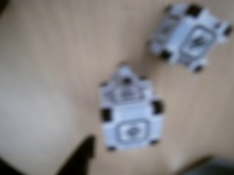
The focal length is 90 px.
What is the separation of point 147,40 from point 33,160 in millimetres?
457

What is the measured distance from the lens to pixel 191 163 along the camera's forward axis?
273mm

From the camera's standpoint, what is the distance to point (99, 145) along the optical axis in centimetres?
24.5

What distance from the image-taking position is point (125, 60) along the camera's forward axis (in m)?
0.160

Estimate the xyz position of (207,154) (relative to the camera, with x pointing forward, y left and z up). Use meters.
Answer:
(0.256, -0.273, -0.197)

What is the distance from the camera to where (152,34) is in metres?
0.143

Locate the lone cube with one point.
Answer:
(192,36)

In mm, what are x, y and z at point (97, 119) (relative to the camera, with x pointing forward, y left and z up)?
(211, 39, -74)

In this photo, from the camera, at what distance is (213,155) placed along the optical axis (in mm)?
258

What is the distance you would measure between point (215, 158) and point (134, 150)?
0.255 meters

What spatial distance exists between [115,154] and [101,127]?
10.8cm

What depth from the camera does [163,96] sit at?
187 mm

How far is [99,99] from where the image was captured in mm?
191

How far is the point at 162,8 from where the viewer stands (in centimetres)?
13.0
